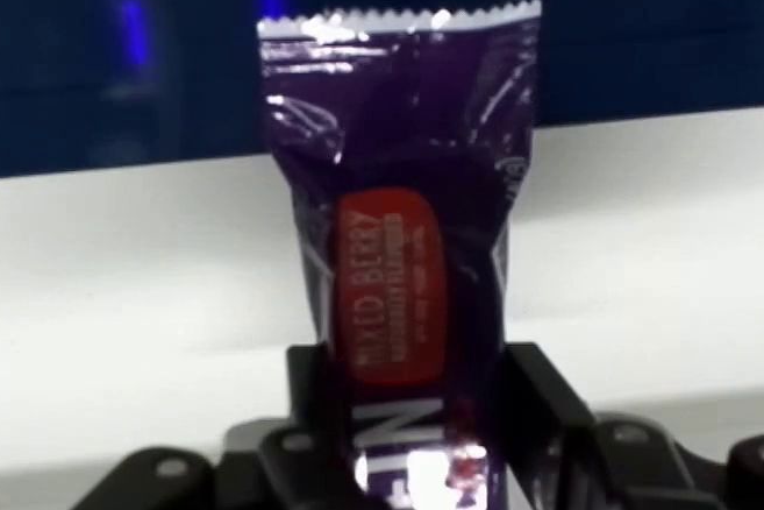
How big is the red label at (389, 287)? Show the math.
Physical span: about 3.5 cm
Edge pixels: (385, 188), (394, 385)
Apparent span = sqrt((394 - 385)^2 + (385 - 188)^2) = 197 px
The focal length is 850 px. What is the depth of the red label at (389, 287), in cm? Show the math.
Depth = focal length * physical span / apparent span = 850 * 3.5 / 197 = 15.1 cm
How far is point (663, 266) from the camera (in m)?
0.265
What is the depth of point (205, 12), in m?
0.202
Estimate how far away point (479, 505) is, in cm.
16.0
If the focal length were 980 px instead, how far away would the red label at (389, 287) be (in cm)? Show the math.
Depth = focal length * physical span / apparent span = 980 * 3.5 / 197 = 17.4 cm
